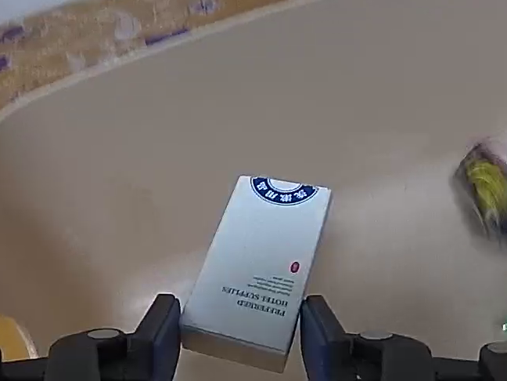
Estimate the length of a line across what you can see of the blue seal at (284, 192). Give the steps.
Physical span ≈ 1.9 cm
Edge pixels: (251, 187), (310, 197)
Apparent span = √((310 - 251)² + (197 - 187)²) = 60 px
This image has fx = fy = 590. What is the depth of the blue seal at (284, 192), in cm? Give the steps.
Distance = focal length · physical span / apparent span = 590 · 1.9 / 60 = 18.7 cm
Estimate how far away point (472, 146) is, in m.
0.289
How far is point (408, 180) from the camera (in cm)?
29.1
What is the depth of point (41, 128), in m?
0.205
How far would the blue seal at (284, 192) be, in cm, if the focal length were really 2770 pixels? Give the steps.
Distance = focal length · physical span / apparent span = 2770 · 1.9 / 60 = 87.7 cm
